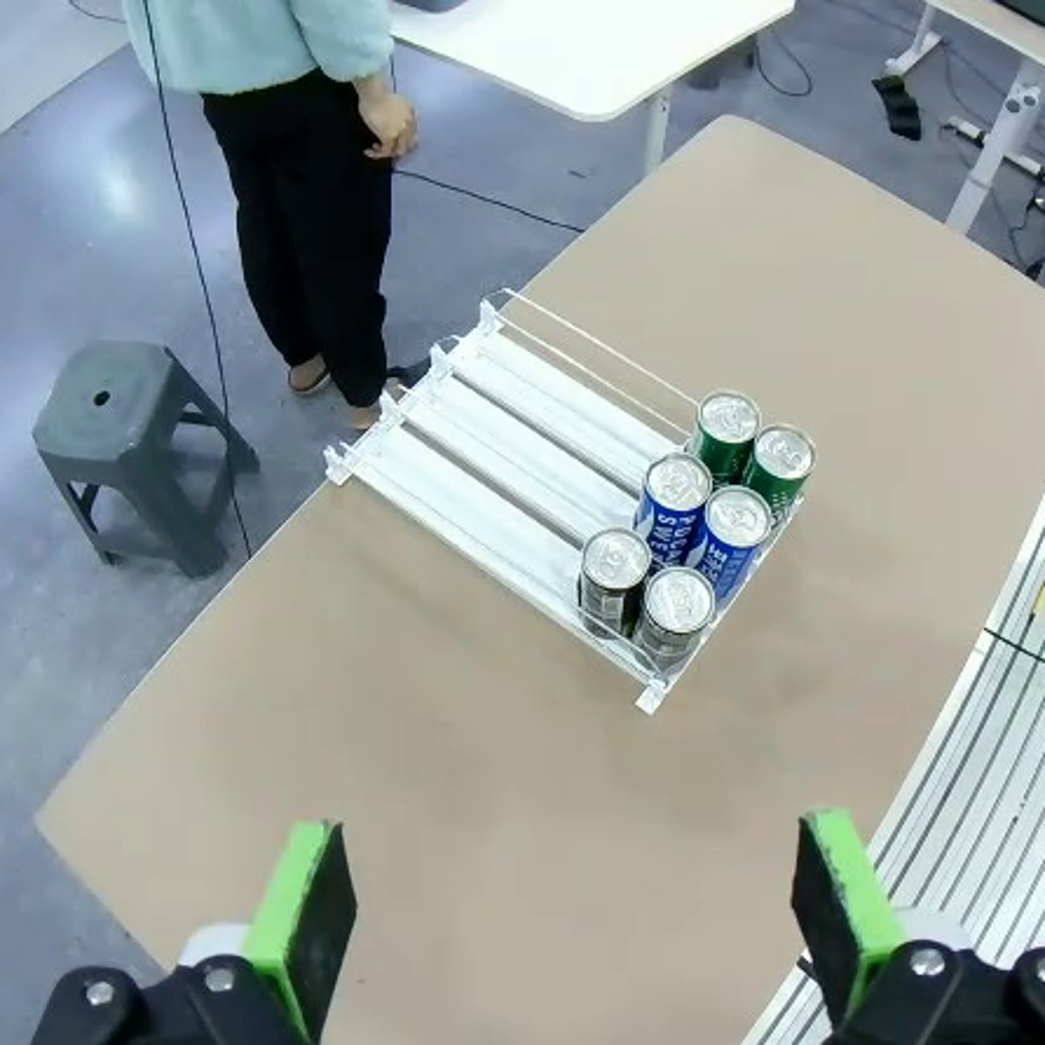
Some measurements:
**Check whether the width of the dark can at <615, 556> is under 0.06 m. True or false?**
true

**From the camera, how far is the blue beverage can at <678, 481>? No need to be exact.**
It's 0.63 m away.

**Given the grey stool at <115, 408> and the dark can at <615, 556>, return the one closer to the camera.**
Should be the dark can.

